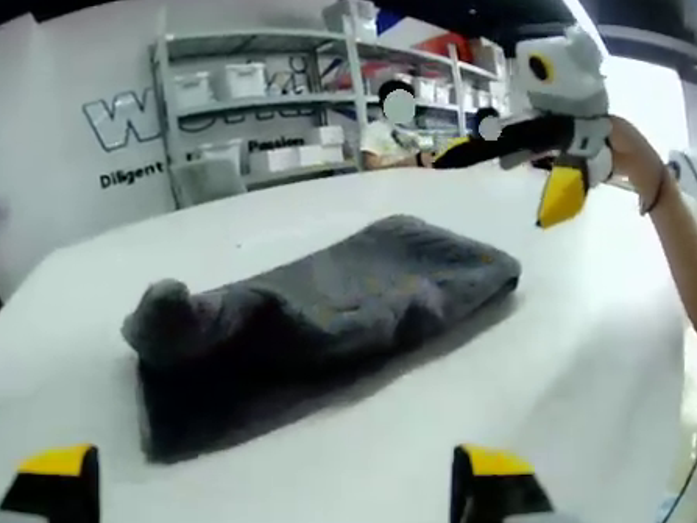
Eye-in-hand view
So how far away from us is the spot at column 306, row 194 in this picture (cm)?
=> 92.6 centimeters
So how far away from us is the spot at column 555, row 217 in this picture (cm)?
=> 16.0 centimeters
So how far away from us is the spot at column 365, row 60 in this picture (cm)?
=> 317.5 centimeters
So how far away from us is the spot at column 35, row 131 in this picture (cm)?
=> 140.0 centimeters
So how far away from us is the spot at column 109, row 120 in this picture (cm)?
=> 182.8 centimeters
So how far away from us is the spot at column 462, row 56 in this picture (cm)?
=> 429.8 centimeters
